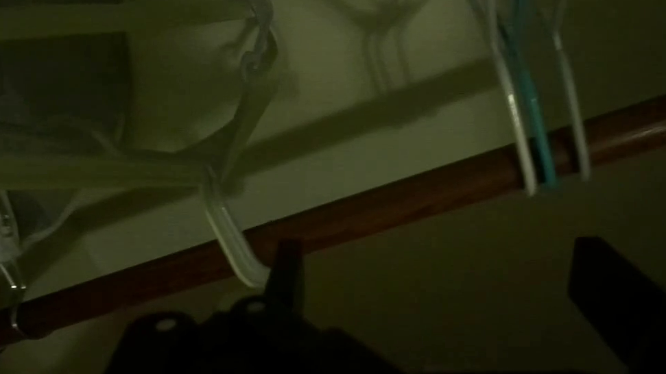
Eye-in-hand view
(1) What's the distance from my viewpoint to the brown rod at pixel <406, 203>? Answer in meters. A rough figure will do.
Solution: 0.36 m.
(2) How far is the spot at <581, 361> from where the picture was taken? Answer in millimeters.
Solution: 737 mm.
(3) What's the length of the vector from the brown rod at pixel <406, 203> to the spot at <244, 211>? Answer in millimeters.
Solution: 363 mm.
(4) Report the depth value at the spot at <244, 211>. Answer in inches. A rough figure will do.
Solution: 27 in.
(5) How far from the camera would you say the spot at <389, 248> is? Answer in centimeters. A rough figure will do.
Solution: 70 cm.
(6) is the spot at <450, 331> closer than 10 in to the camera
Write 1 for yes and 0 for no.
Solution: 0
